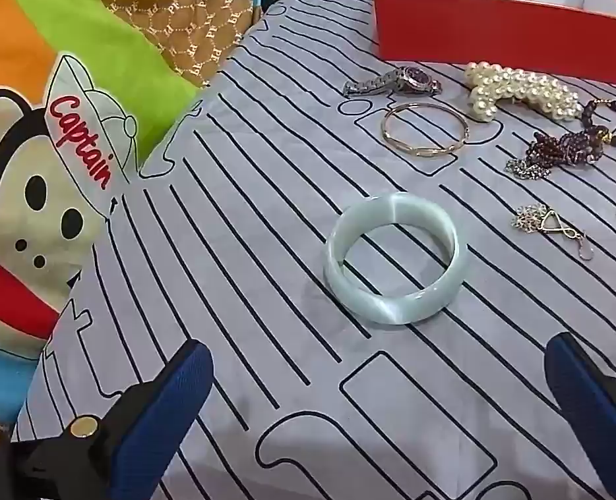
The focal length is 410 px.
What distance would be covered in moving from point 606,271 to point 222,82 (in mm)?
336

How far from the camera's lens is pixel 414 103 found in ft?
0.92

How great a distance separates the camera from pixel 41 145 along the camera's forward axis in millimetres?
248

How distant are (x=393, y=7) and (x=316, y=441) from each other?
0.31m

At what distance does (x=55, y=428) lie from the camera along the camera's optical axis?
0.19 m

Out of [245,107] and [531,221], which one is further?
[245,107]

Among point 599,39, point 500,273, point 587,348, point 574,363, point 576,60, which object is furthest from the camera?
point 576,60

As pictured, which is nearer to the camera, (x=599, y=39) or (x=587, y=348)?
(x=587, y=348)

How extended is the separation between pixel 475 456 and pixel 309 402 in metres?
0.08

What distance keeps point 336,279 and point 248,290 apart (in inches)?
2.16

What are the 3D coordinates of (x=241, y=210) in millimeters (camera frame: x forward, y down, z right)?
(253, -24, -42)

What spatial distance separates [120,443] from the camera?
0.232 feet

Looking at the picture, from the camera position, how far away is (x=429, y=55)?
11.96 inches

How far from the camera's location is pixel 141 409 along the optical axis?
3.25 inches

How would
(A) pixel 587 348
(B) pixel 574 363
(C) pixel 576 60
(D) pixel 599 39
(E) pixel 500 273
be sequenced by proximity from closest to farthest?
(B) pixel 574 363, (A) pixel 587 348, (E) pixel 500 273, (D) pixel 599 39, (C) pixel 576 60

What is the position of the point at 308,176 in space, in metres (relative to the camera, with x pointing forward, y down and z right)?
(0.257, -0.047, 0.000)

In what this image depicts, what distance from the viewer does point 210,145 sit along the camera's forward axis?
0.29 m

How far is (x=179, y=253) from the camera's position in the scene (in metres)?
0.24

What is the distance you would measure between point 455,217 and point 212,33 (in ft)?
1.31

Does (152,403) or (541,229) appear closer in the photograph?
(152,403)

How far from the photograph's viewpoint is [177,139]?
0.30 meters

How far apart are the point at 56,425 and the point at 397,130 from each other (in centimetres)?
29.4

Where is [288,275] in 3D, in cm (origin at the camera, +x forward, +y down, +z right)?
(22.2, 1.4, -1.1)
